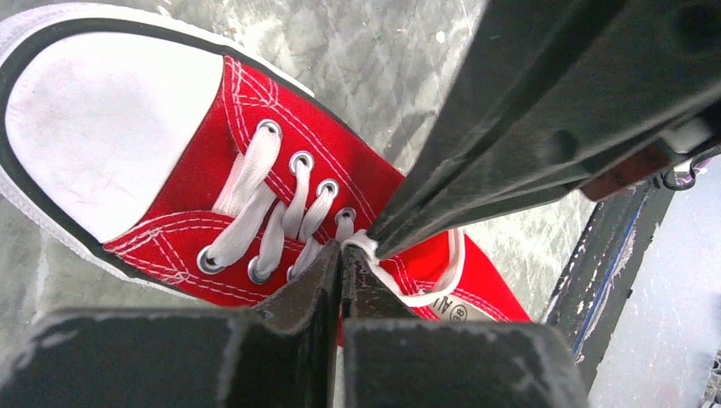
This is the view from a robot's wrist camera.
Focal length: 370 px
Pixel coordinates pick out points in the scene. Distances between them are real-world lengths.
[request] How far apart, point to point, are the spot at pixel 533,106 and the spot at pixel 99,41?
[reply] The straight-line distance between the spot at pixel 533,106 and the spot at pixel 99,41 is 11.0 centimetres.
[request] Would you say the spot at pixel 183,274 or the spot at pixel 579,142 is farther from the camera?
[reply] Of the spot at pixel 183,274 and the spot at pixel 579,142, the one with the larger depth is the spot at pixel 183,274.
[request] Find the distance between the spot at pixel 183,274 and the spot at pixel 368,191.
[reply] Taking depth into account, the spot at pixel 183,274 and the spot at pixel 368,191 are 7.4 centimetres apart.
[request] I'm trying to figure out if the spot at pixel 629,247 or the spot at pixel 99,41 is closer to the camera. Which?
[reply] Between the spot at pixel 629,247 and the spot at pixel 99,41, the lens is nearest to the spot at pixel 99,41.
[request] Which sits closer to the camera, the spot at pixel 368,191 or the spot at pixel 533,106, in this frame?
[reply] Between the spot at pixel 368,191 and the spot at pixel 533,106, the one closer to the camera is the spot at pixel 533,106.
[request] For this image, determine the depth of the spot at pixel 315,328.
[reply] The camera is separated from the spot at pixel 315,328 by 7.4 centimetres.
